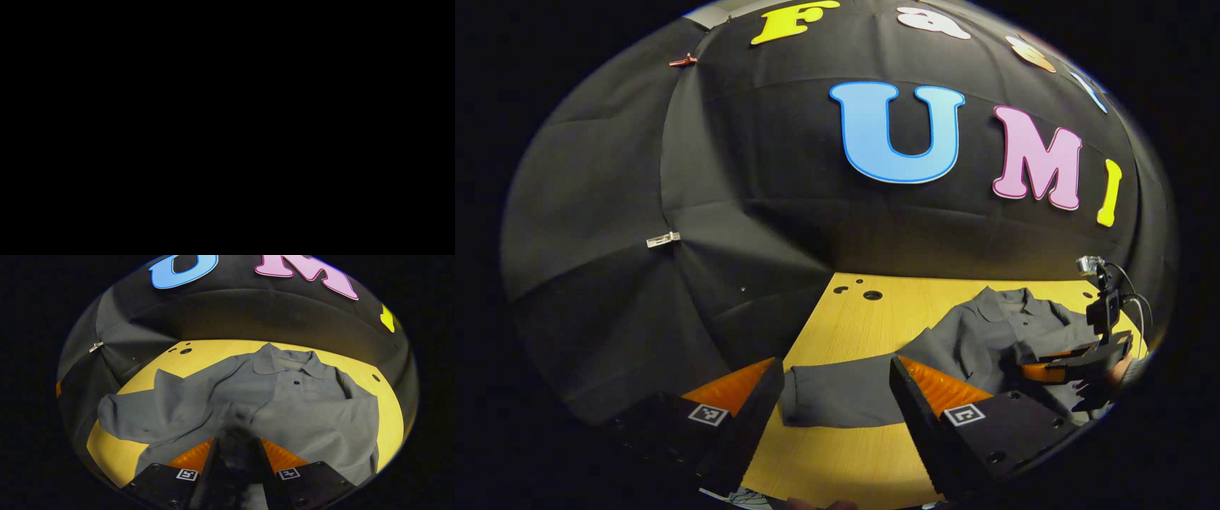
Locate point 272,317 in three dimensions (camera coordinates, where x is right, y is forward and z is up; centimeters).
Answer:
(15.7, 36.7, 27.6)

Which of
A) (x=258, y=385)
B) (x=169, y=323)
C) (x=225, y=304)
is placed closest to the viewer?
(x=258, y=385)

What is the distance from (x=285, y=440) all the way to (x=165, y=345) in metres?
0.705

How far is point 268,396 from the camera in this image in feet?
0.777

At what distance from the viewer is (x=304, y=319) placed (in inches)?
12.70

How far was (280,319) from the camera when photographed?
0.365 meters

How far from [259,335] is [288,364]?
0.226 metres

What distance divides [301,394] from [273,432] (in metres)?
0.128

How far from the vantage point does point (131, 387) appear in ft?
1.093

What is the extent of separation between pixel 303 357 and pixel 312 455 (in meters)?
0.340

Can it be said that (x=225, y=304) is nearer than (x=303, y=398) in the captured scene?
No

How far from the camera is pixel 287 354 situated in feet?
1.192

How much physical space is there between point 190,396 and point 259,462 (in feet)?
0.645

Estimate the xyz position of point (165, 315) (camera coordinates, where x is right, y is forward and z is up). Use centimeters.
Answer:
(-29.4, 42.8, 36.0)

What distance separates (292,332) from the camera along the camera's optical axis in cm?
40.0

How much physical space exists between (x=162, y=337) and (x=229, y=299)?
0.418m

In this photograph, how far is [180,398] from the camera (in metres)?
0.240

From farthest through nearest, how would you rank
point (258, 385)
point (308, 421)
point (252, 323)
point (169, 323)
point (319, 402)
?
point (169, 323)
point (252, 323)
point (258, 385)
point (319, 402)
point (308, 421)

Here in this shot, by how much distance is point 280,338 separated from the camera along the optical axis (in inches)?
17.51

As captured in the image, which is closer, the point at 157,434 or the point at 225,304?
the point at 157,434

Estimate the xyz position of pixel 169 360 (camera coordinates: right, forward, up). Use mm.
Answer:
(-237, 449, 103)

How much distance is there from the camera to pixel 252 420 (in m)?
0.185

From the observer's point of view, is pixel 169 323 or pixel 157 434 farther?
pixel 169 323
